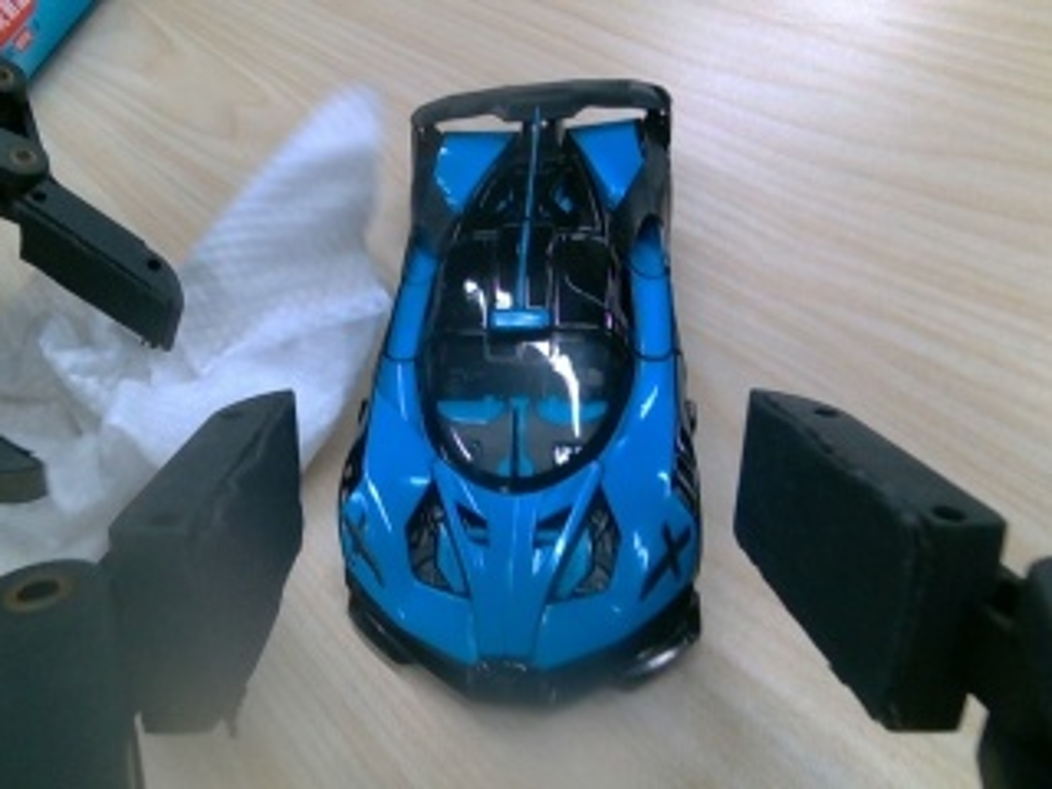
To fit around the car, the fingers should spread 6.4 centimeters.
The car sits 12.9 centimeters from the camera.
